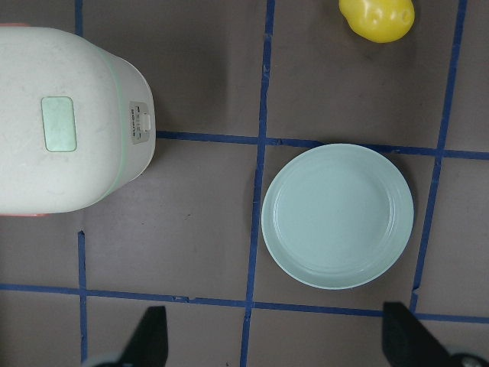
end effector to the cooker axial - 14 cm
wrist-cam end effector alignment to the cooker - left 16 cm, then up 10 cm
